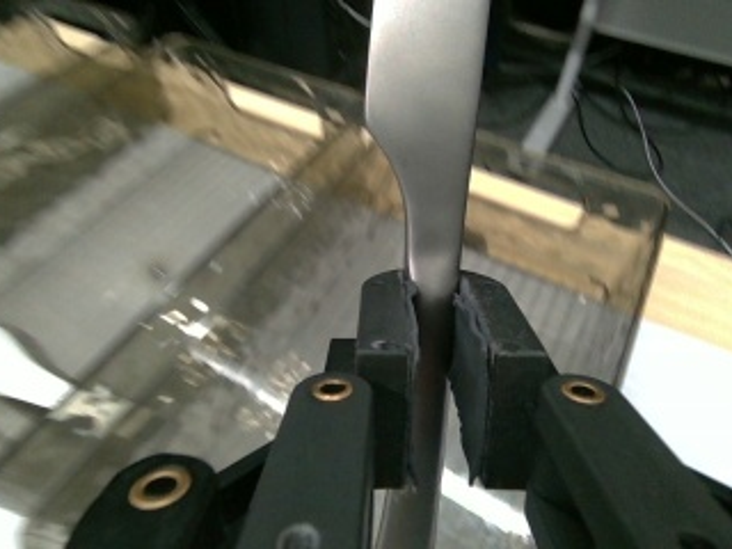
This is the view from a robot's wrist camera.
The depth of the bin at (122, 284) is 302 mm.
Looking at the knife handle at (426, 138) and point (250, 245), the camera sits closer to the knife handle at (426, 138).
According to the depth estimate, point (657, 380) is 253 mm from the camera.
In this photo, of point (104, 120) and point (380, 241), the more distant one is point (104, 120).
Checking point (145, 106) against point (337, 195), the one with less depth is point (337, 195).
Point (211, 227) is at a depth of 326 mm.
